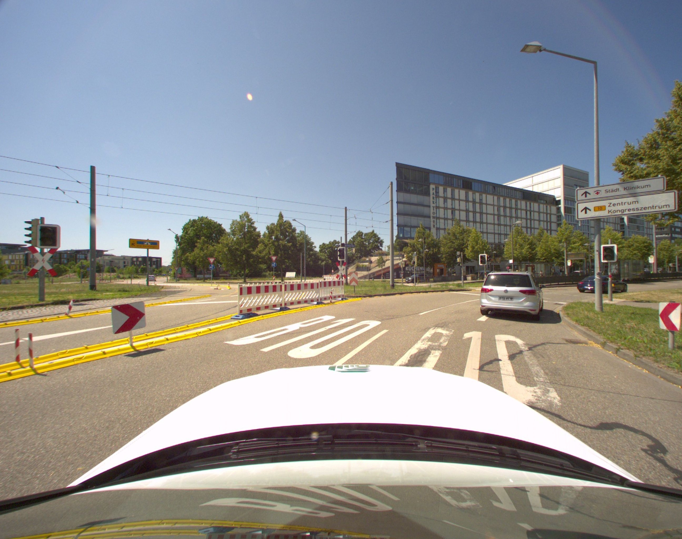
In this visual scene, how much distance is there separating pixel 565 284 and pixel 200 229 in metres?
73.4

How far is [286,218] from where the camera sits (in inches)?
1850

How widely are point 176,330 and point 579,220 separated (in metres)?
14.4

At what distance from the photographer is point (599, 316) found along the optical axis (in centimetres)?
810

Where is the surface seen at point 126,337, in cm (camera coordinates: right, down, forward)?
(-452, 140, 526)

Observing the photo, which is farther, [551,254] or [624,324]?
[551,254]

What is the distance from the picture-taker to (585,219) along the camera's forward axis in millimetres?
10092

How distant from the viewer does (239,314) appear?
27.7 ft

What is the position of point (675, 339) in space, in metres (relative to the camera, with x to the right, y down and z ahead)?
(6.90, 1.47, 5.35)

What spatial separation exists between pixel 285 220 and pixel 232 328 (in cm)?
3979

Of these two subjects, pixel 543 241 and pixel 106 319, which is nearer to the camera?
pixel 106 319

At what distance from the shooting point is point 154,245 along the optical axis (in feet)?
72.4

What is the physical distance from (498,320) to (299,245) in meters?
42.0

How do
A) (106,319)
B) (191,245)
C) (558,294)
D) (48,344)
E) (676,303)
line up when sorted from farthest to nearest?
(191,245) > (558,294) > (676,303) > (106,319) > (48,344)

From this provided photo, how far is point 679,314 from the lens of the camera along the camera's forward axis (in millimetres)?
9258

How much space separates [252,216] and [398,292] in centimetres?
4155

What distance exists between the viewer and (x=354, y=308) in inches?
414

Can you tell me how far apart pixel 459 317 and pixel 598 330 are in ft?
11.2

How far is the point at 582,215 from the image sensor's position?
1014 centimetres

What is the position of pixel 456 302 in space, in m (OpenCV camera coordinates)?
(5.71, 1.73, 13.12)

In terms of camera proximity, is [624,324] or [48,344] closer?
[48,344]

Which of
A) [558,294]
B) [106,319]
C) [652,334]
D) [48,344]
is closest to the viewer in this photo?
[48,344]

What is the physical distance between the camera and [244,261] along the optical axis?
45893 millimetres
